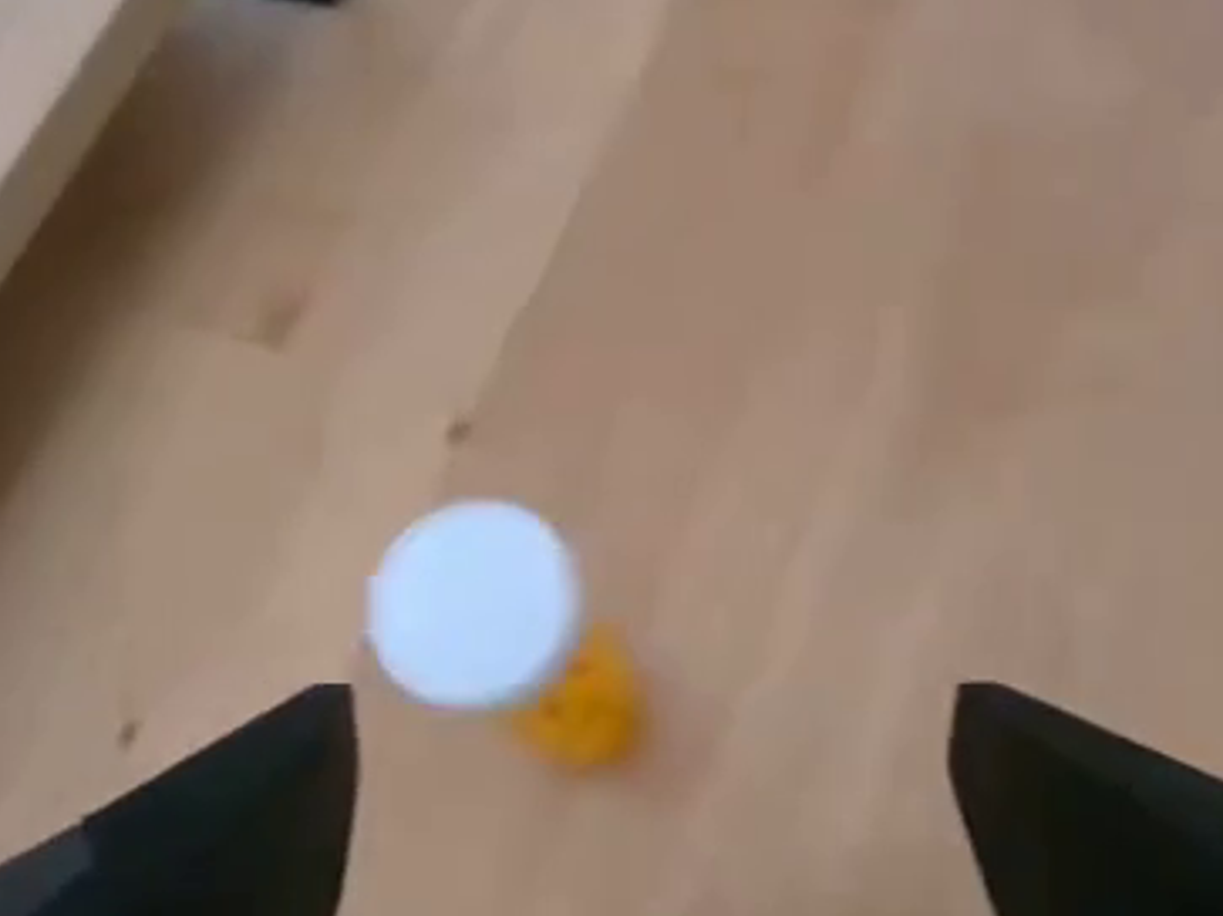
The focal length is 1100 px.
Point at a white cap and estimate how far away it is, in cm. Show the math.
Position in the image: (476, 597)
Edge pixels: (368, 606), (581, 606)
Span in the image = 581 − 368 = 213 px
Actual span ≈ 2.6 cm
Distance = focal length × actual span ÷ span in the image = 1100 × 2.6 ÷ 213 = 13.4 cm
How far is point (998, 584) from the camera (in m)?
0.177
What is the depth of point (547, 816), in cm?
18.2
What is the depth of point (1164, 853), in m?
0.074
